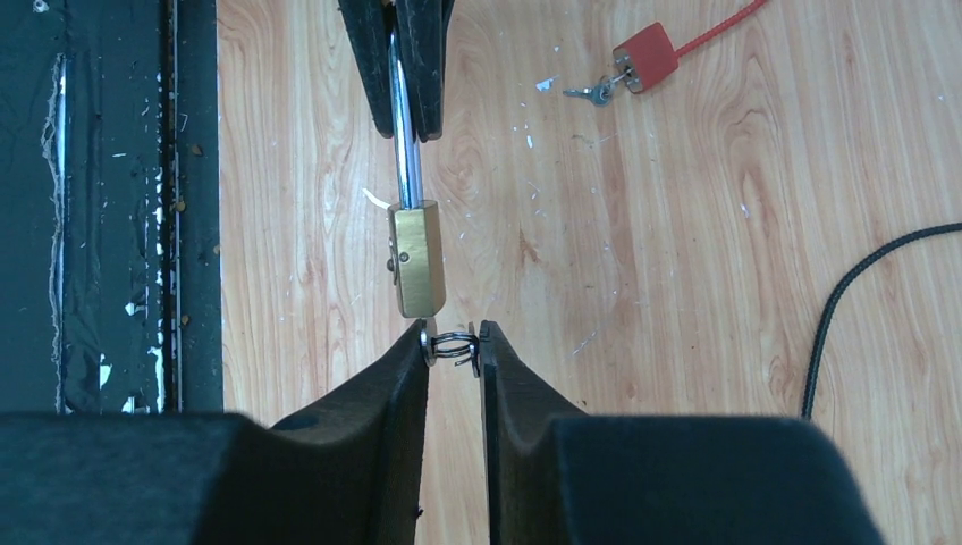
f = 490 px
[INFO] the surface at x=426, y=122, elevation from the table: 21cm
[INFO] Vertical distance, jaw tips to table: 17cm
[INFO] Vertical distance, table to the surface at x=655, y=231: 0cm
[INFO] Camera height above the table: 32cm
